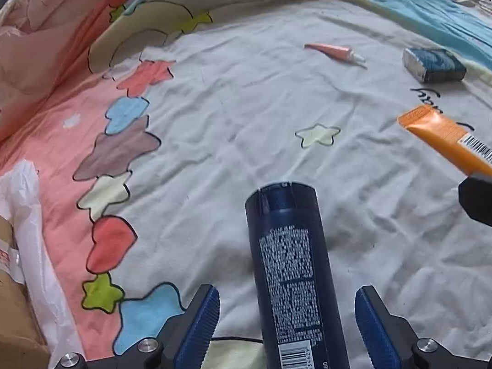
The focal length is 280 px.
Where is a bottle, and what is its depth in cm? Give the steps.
Position in the image: (297, 299)
Opposite edges: (260, 316), (336, 301)
Size in the image = √((336 - 260)² + (316 - 301)²) = 77 px
Actual size ≈ 3.8 cm
Distance = focal length × actual size / size in the image = 280 × 3.8 / 77 = 13.8 cm
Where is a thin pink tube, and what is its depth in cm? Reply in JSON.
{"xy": [333, 52], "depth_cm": 26.6}
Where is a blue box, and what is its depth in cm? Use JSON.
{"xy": [434, 64], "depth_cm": 23.3}
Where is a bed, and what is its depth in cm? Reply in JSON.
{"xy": [388, 188], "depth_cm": 18.3}
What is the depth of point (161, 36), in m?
0.341
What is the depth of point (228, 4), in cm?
34.8
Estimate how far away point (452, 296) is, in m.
0.148
